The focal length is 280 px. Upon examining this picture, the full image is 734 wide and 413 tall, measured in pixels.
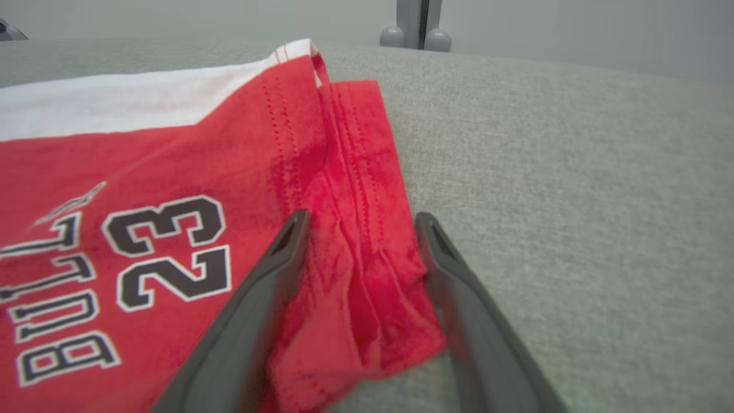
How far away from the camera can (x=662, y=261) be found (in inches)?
3.43

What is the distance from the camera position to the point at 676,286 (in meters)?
0.082

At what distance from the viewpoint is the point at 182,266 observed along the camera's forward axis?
3.45 inches

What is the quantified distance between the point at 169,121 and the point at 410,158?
4.09 inches

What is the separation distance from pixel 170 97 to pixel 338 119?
0.077 m

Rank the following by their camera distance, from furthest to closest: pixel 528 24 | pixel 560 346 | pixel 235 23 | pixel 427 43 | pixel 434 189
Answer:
pixel 235 23 > pixel 427 43 > pixel 528 24 > pixel 434 189 > pixel 560 346

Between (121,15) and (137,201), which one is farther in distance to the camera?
(121,15)

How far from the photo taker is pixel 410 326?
0.077m

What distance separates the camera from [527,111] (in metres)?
0.132

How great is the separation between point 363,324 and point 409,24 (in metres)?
0.455

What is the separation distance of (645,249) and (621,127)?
6.7 cm

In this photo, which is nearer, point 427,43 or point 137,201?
point 137,201

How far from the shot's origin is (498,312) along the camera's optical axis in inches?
2.64

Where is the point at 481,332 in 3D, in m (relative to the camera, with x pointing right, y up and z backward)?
(0.027, -0.029, -0.063)

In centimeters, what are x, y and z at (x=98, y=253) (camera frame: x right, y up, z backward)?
(-8.3, -1.6, -8.5)

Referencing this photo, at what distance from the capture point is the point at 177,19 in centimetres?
49.8

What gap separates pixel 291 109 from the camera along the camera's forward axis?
10.4cm

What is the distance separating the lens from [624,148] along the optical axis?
11.7 centimetres

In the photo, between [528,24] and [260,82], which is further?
[528,24]

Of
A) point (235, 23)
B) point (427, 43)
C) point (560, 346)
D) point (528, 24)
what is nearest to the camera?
point (560, 346)

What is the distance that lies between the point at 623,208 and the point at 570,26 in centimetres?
38.7

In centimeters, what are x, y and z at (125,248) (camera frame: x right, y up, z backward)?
(-7.6, -1.4, -8.7)
